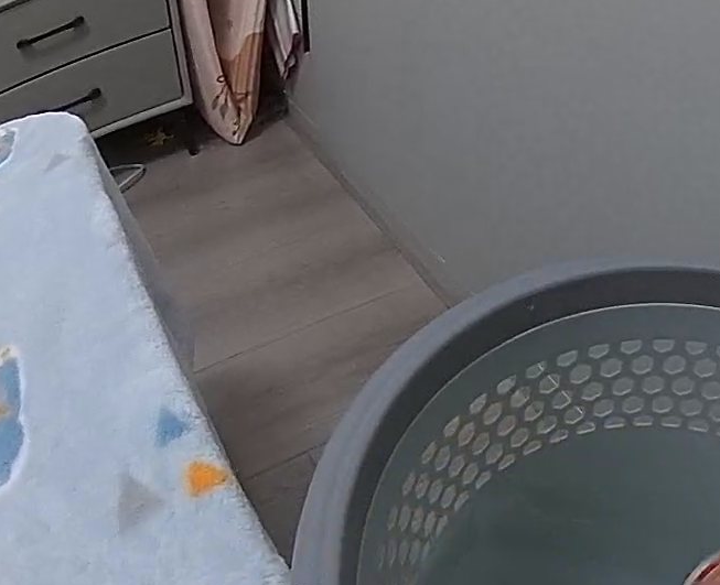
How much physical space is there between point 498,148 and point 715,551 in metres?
0.497

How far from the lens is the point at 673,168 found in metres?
0.469

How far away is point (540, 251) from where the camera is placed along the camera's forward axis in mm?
680

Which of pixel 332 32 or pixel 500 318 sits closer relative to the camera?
pixel 500 318

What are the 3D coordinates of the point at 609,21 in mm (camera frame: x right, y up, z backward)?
(180, 224, -484)

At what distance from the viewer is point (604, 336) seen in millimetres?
256

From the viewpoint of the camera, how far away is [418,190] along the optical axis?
92.3cm

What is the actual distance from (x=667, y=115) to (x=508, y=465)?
1.050ft

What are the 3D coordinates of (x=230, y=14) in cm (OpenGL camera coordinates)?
(-28.0, 56.0, -127.2)

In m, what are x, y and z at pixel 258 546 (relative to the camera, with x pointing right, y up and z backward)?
(-0.034, -0.077, -0.200)

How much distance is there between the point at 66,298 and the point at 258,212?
0.896 m

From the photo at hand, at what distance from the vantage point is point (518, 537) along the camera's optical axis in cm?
30.5

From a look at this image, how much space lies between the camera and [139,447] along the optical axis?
0.236m

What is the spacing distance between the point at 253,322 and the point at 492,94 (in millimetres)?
487

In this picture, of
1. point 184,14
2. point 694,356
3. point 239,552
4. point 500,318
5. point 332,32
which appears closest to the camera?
point 239,552

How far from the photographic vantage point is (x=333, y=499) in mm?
178

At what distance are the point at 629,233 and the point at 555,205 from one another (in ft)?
0.344

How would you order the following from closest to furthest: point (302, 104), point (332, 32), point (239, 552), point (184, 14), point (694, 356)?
point (239, 552) < point (694, 356) < point (332, 32) < point (184, 14) < point (302, 104)

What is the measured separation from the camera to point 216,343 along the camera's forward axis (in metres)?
0.963

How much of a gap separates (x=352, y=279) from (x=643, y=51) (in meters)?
0.626

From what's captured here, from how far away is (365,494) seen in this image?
18.7 centimetres

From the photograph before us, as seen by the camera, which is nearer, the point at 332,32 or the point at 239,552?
the point at 239,552

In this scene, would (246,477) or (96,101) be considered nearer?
(246,477)
